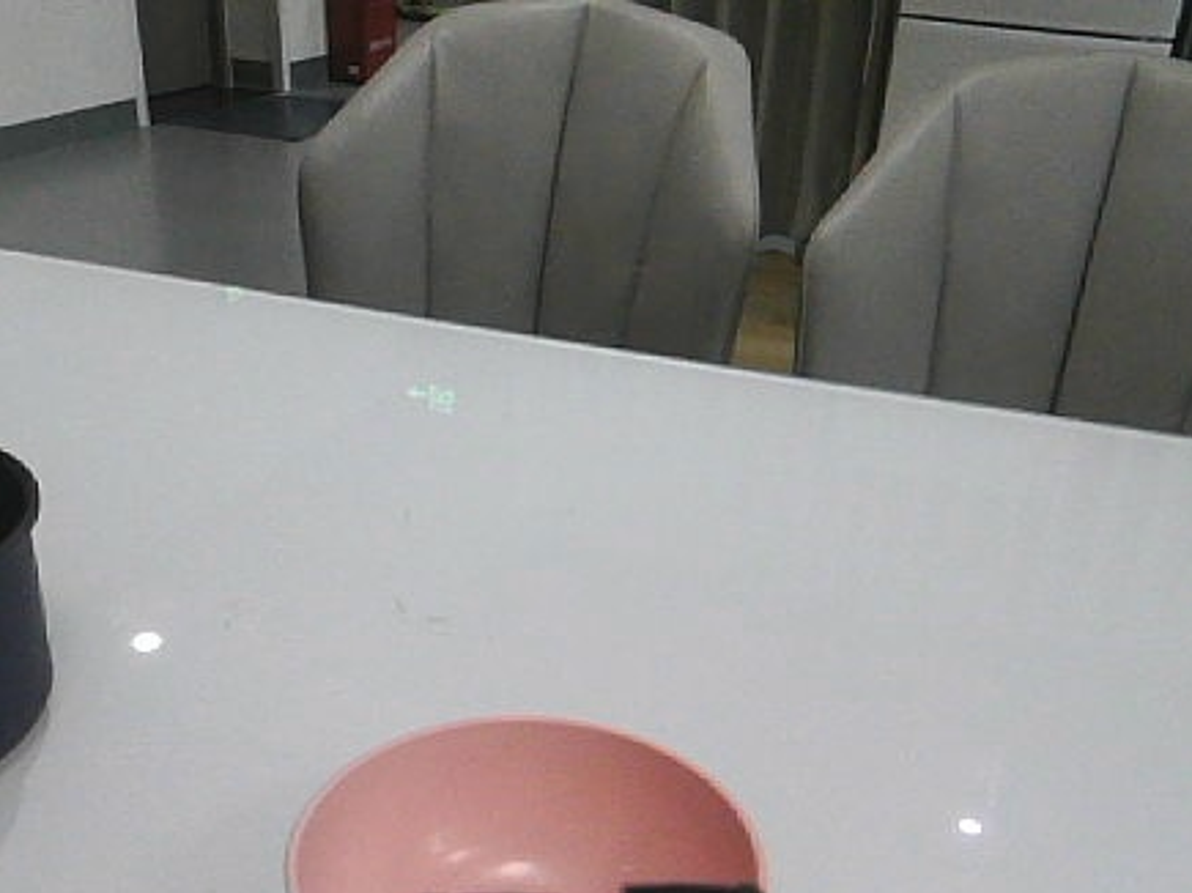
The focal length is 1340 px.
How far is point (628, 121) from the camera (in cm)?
134.4
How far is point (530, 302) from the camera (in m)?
1.44
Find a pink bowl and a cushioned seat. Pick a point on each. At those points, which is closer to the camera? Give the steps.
Pink bowl: pixel (502, 806), depth: about 43.7 cm
Cushioned seat: pixel (541, 171), depth: about 140.2 cm
Comparison: 43.7 < 140.2
Closer: pink bowl
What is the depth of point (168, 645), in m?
0.57
